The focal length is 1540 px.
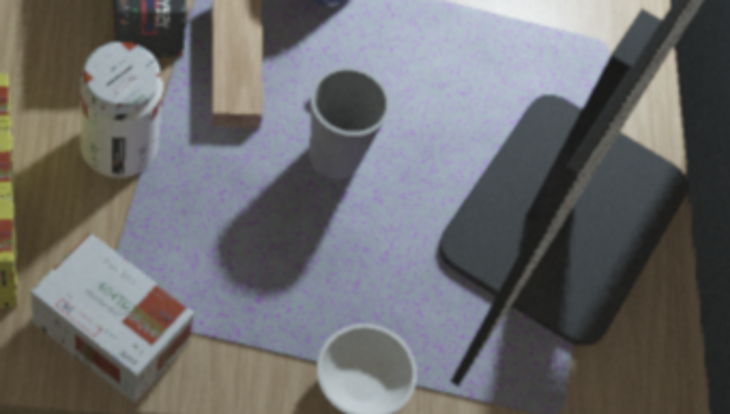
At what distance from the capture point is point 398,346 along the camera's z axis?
1310mm

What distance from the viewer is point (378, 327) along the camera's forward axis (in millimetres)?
1310

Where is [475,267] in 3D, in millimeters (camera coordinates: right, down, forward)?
(98, 53, 1371)

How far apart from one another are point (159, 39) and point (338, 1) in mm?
183

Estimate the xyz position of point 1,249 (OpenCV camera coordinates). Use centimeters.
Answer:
(-28.9, 3.4, 122.5)

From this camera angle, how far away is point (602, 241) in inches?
55.26

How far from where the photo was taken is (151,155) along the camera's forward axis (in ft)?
4.468

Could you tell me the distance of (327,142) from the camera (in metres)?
1.339

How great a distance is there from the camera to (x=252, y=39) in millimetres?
1430

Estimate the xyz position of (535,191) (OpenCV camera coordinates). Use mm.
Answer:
(157, -14, 1417)

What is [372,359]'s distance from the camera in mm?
1321

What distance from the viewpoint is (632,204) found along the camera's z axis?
4.681 feet

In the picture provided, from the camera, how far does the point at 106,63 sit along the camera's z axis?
127.8cm
